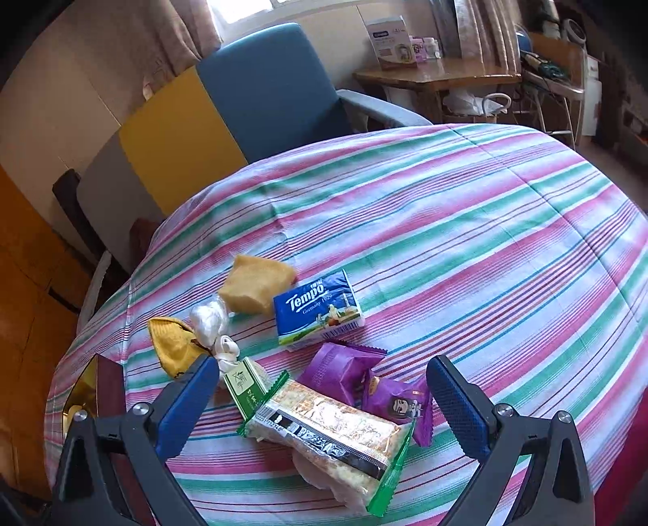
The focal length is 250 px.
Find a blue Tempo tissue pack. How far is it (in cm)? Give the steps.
Pixel: (318, 310)
Edge pixels: (277, 327), (355, 296)
Span in pixels = √((355 - 277)² + (327 - 296)²) = 84 px
True span ≈ 7.3 cm
Depth = focal length · true span / span in pixels = 250 · 7.3 / 84 = 21.7 cm
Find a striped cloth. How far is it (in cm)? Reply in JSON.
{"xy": [466, 227], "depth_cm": 23.1}
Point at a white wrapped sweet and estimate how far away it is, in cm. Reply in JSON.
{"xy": [211, 320], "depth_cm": 22.0}
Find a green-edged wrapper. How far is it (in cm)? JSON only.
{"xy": [336, 437], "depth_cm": 12.1}
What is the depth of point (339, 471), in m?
0.10
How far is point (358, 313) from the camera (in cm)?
19.8
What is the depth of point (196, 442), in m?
0.20
